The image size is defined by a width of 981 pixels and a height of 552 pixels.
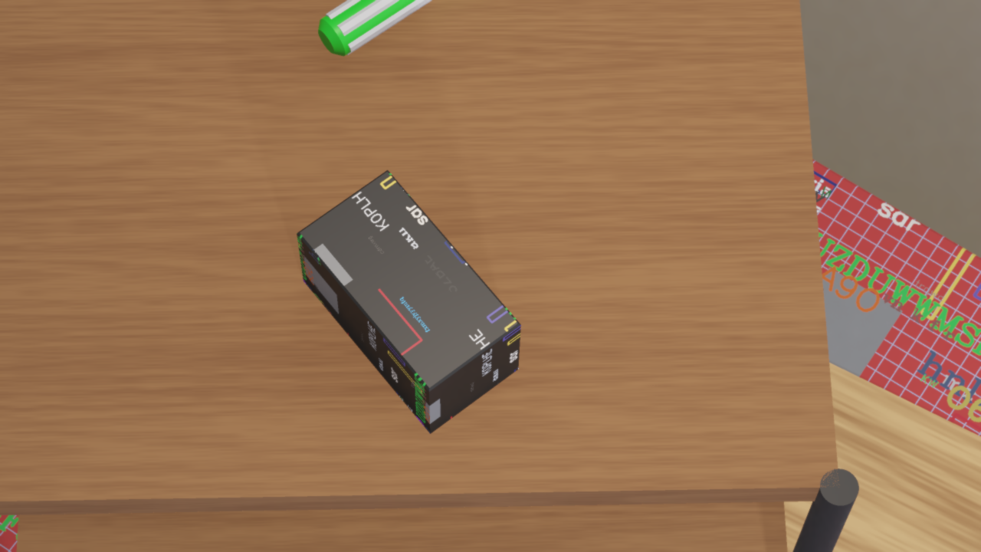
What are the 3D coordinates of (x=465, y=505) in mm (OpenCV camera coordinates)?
(-9, 82, 904)

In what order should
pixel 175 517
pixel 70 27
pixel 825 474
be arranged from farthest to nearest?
pixel 175 517, pixel 70 27, pixel 825 474

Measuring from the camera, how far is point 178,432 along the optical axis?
90.0cm

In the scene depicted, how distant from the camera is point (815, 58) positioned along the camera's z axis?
72.06 inches

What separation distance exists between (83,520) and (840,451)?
0.383m

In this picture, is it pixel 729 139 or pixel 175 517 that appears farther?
pixel 175 517

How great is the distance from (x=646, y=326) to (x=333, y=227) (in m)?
0.122

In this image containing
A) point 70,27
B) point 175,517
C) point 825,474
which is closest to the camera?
point 825,474

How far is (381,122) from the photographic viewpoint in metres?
0.951

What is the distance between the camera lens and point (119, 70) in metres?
0.958

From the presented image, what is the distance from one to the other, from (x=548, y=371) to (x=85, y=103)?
0.205 meters

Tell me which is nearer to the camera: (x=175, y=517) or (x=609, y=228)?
(x=609, y=228)

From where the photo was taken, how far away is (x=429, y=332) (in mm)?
870

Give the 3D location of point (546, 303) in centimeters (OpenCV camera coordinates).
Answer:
(2.1, 1.0, 92.2)

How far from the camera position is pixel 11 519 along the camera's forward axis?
1.200 metres

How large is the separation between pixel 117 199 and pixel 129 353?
0.062 m

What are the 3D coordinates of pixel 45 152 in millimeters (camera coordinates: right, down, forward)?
(-166, -46, 944)

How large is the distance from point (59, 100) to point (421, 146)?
0.138 meters

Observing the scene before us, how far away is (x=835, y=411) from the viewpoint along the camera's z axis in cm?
122.6

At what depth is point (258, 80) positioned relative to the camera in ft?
3.141

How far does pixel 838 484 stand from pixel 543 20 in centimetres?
21.4

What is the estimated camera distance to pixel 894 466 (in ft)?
3.987

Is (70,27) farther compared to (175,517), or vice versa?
(175,517)
